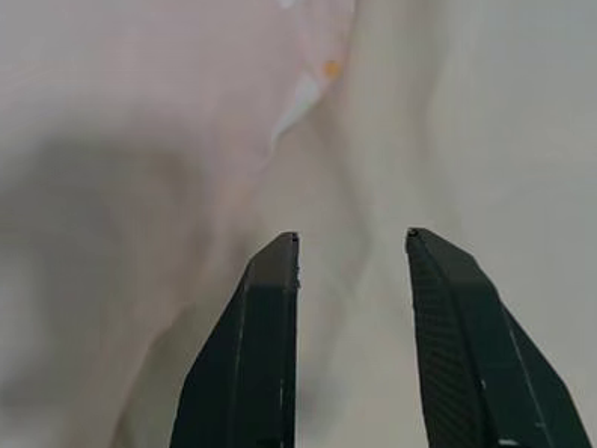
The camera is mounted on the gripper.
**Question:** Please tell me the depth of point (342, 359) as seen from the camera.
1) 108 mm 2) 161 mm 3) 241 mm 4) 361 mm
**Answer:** 3) 241 mm

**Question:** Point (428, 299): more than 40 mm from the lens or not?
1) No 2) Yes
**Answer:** 2) Yes

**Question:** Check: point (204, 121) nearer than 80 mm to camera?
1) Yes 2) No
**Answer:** 2) No

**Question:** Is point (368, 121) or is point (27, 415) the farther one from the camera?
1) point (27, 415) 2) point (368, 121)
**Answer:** 2) point (368, 121)

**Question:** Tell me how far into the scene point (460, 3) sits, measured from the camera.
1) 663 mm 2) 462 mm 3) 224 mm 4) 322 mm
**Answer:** 4) 322 mm

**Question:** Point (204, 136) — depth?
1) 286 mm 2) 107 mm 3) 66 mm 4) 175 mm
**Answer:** 4) 175 mm

